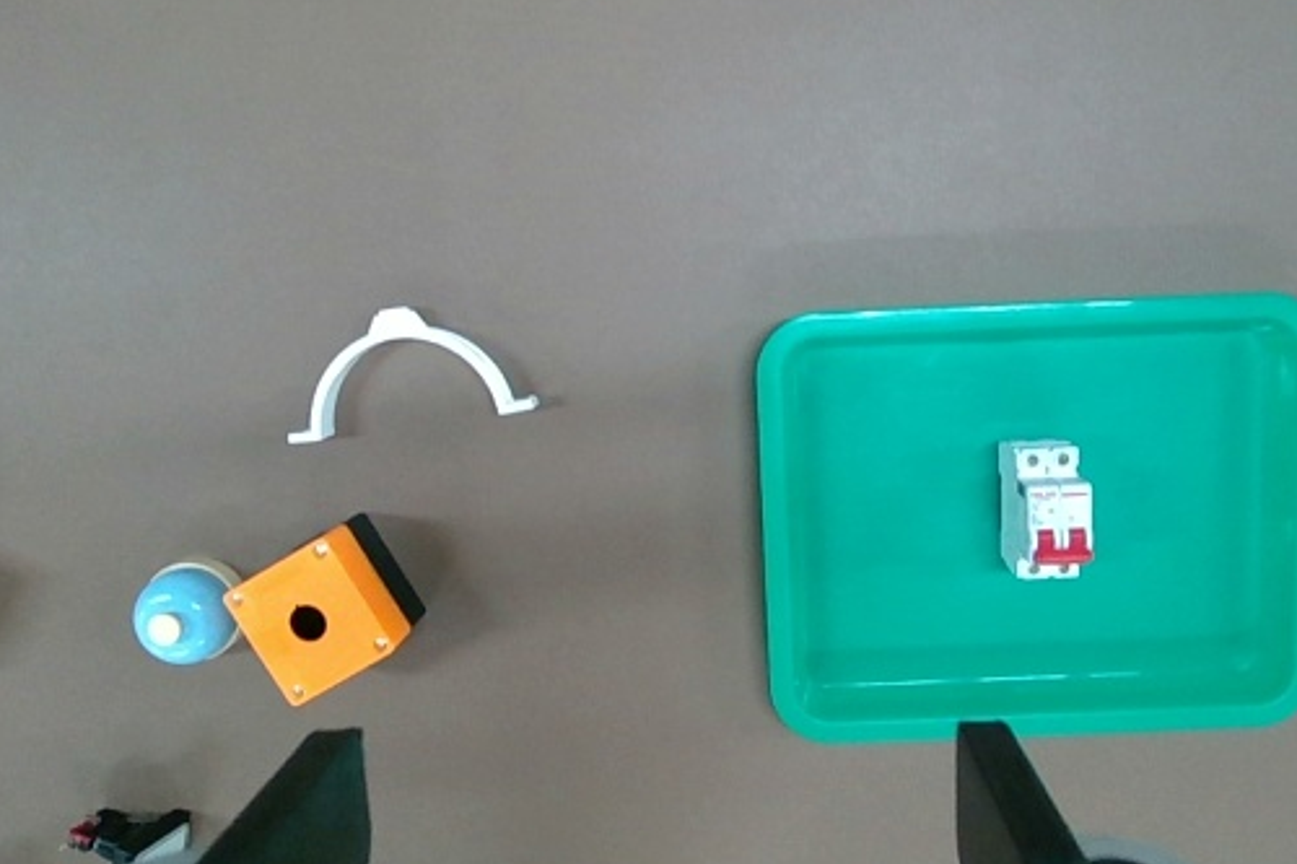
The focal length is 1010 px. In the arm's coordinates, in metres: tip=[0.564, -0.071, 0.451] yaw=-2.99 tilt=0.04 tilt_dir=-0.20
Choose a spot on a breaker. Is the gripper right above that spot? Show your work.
Breaker: pixel (1049, 509)
Going straight down, the gripper lands at: (733, 400)
Error right in the image ≈ 0.175 m
Error up in the image ≈ -0.056 m
Image right, in the arm's axes = (cos(yaw), sin(yaw)) = (cos(-2.99), sin(-2.99)) = (-0.989, -0.151)
Image up, in the arm's axes = (-sin(yaw), cos(yaw)) = (0.151, -0.989)
Move = error right * image right + error up * image up = 0.175 * (-0.989, -0.151) + (-0.056) * (0.151, -0.989) = (-0.182, 0.029) m
Target = tip + move = (0.564, -0.071) + (-0.182, 0.029) = (0.382, -0.042) m
Length of the move = sqrt((-0.182)^2 + 0.029^2) = 0.184 m
Lined up (within 0.02 m)? 0.184 >= 0.02, so no
